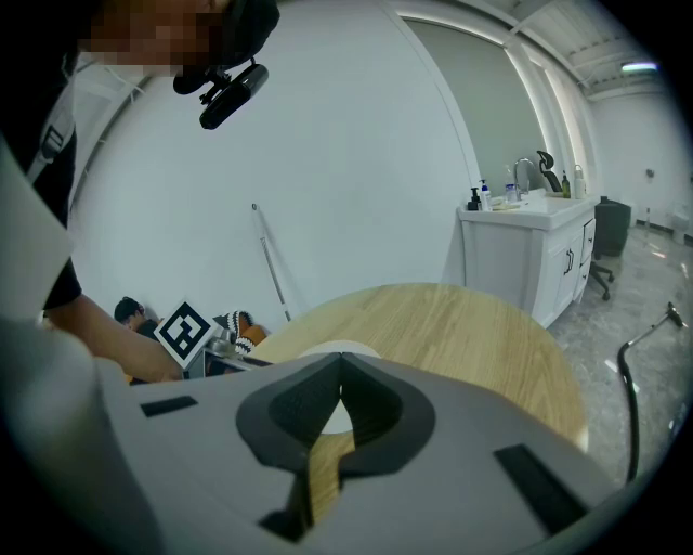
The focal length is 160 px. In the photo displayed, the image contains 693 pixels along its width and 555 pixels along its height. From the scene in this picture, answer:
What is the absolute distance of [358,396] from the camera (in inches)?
3.16

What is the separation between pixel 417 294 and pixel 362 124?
789 mm

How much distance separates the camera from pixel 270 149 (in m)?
0.623

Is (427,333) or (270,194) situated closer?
(427,333)

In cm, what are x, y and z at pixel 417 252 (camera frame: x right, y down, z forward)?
(37.1, -10.7, 81.4)

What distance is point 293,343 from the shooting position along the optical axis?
33.7cm

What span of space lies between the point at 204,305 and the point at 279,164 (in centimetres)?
96.0

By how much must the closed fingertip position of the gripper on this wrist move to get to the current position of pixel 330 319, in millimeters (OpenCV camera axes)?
(-32, 62, 285)

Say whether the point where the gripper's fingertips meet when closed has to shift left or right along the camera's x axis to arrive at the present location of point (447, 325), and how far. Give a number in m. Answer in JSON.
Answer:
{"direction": "right", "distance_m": 0.181}

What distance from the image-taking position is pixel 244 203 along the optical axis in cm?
69.4

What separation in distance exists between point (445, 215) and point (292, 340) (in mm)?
889

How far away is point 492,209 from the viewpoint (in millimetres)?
617

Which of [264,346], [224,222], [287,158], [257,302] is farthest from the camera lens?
[257,302]

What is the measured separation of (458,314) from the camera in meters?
0.260

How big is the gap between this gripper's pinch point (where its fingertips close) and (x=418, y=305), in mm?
278

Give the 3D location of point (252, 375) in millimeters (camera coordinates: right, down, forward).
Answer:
(-46, 50, 66)

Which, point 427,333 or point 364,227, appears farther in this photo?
point 364,227

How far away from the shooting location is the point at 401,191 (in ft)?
2.351

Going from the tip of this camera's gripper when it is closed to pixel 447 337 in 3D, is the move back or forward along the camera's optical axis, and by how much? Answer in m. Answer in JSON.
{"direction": "forward", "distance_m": 0.120}

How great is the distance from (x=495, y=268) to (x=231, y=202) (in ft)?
4.384

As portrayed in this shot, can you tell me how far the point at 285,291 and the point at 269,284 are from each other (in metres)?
0.096

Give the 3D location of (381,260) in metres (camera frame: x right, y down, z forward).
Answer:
(0.178, -0.060, 0.818)

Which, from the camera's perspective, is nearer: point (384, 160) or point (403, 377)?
point (403, 377)

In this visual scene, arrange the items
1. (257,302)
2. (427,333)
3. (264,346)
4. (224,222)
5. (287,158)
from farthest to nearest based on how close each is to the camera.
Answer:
(257,302), (224,222), (287,158), (264,346), (427,333)

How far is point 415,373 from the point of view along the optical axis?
0.074 m

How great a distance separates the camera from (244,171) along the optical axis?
2.120 ft

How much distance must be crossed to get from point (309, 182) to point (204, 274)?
803 millimetres
